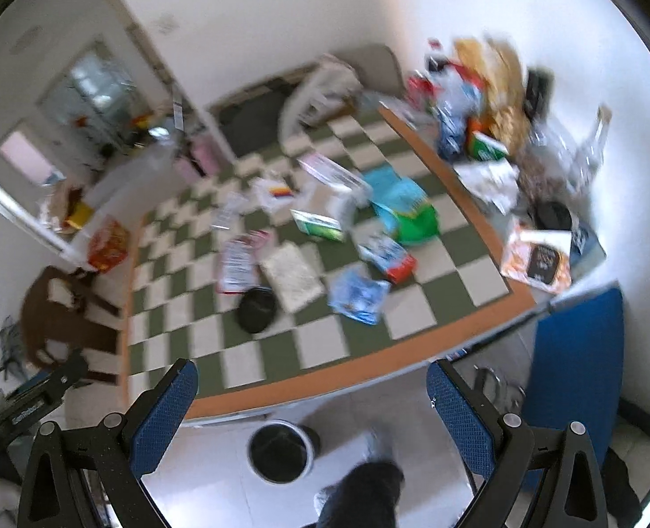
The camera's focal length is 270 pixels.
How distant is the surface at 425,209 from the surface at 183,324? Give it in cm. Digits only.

52.4

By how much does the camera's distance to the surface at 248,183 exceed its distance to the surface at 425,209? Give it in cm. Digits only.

22.2

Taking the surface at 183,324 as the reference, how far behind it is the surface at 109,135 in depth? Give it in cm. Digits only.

236.3

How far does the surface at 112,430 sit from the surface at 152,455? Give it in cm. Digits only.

1.8

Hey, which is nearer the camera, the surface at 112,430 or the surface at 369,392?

surface at 112,430

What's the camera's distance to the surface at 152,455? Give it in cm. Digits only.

6.3

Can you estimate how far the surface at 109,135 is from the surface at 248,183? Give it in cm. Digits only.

415.1

